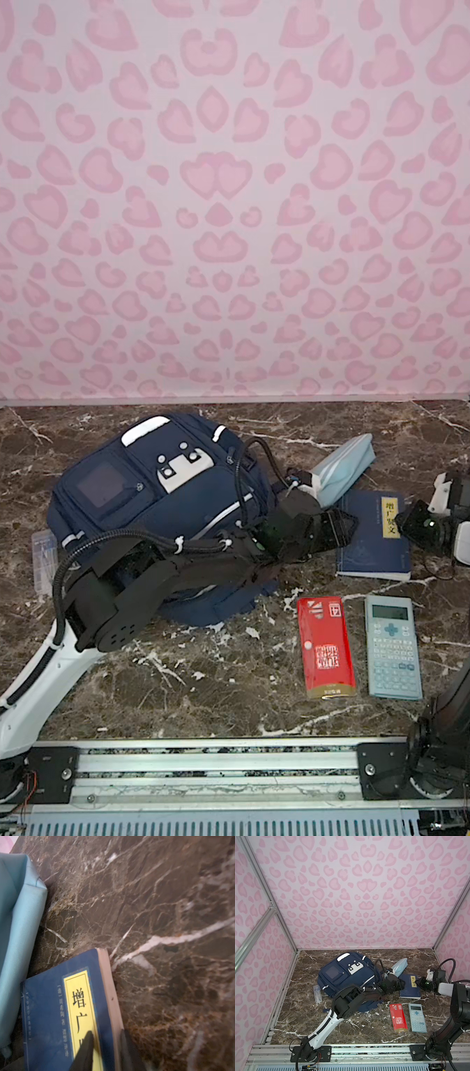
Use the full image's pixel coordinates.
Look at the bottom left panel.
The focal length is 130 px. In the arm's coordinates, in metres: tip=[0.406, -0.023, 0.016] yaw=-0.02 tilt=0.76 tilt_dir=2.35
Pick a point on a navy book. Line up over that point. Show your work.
Navy book: at (44, 1019)
Going straight down, the gripper lands at: (103, 1028)
Error right in the picture ~ -0.066 m
Error up in the picture ~ -0.007 m (as if seen from straight overhead; perspective puts the point's pixel above the landing spot)
Picture right, in the arm's axes = (cos(yaw), sin(yaw)) = (cos(-0.02), sin(-0.02)) = (1.000, -0.020)
Picture up, in the arm's axes = (-sin(yaw), cos(yaw)) = (0.020, 1.000)
Move = error right * picture right + error up * picture up = -0.066 * (1.000, -0.020) + (-0.007) * (0.020, 1.000) = (-0.066, -0.006) m
New position = tip + move = (0.406, -0.023) + (-0.066, -0.006) = (0.340, -0.029) m
Length of the move = sqrt((-0.066)**2 + (-0.006)**2) = 0.066 m
Lined up already (within 0.02 m)? 0.066 >= 0.02, so no
